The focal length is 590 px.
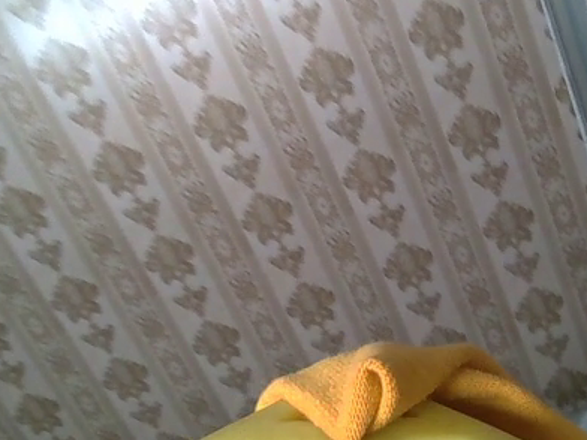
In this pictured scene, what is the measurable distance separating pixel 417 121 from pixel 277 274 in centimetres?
26.9

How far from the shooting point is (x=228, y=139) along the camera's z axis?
72.5 centimetres

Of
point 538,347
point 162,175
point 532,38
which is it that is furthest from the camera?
point 538,347

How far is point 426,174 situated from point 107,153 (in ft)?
1.30

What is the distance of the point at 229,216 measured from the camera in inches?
29.85

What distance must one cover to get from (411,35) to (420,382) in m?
0.65

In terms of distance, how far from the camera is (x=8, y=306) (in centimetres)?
81.5

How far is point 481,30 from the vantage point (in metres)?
0.67

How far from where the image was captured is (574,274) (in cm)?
76.3

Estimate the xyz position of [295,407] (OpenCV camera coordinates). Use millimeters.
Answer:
(0, 26, 82)

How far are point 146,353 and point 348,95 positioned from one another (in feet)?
1.47

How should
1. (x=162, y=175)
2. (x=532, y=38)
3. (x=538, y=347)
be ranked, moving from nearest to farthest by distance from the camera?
(x=532, y=38), (x=162, y=175), (x=538, y=347)

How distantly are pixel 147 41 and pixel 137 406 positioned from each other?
0.51 meters

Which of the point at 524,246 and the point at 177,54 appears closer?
the point at 177,54

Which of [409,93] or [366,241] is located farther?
[366,241]

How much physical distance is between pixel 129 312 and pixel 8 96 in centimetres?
31.1

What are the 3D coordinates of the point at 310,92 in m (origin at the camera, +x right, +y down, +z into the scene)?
(0.021, -0.155, 0.700)

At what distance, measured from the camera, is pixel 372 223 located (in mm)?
753

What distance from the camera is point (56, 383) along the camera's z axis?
2.800 feet

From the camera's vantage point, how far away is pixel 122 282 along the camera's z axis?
0.80m

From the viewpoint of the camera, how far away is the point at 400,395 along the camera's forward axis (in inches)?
2.96

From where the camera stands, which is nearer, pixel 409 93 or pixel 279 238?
pixel 409 93

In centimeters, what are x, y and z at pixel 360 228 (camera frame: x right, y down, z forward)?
(8.7, 1.0, 75.5)
